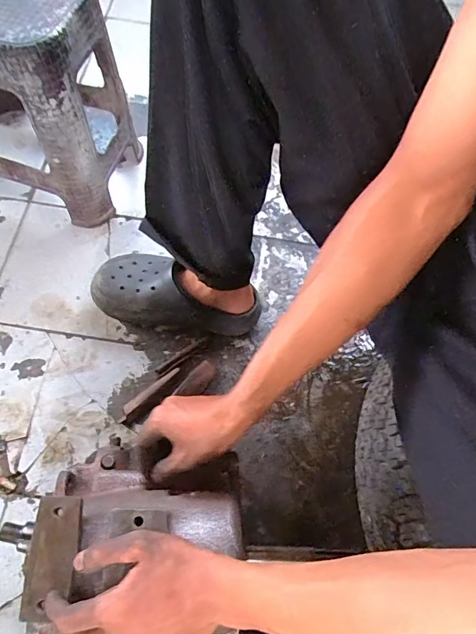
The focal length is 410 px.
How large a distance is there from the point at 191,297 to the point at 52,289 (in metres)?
0.25

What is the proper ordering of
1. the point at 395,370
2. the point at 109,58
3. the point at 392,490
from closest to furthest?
the point at 395,370 < the point at 392,490 < the point at 109,58

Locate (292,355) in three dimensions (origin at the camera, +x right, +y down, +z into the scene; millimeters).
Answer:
(48, 37, 379)

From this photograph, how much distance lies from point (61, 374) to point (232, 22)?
1.674 feet

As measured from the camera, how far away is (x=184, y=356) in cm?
65.8

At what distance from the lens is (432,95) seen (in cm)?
29.0

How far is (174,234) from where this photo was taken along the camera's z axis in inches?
21.94

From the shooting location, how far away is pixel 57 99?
0.57 metres

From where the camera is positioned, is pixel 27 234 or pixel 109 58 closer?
pixel 109 58

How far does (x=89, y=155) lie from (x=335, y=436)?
0.59m

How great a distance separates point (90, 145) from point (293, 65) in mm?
387

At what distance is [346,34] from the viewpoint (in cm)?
40.9

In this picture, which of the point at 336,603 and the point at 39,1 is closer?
the point at 336,603

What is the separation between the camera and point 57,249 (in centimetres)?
73.5

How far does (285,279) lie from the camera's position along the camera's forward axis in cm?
75.2

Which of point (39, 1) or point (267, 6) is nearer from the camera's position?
point (267, 6)

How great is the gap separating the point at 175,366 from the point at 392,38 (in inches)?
18.73

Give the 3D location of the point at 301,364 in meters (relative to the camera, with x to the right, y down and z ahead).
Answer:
(0.057, 0.047, 0.386)

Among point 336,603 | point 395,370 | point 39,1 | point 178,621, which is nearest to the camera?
point 336,603

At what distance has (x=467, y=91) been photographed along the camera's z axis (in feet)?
0.89

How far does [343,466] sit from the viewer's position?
61.8cm

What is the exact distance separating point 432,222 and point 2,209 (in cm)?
73.4

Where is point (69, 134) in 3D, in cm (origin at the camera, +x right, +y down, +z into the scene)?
(-25.4, -26.8, 62.5)
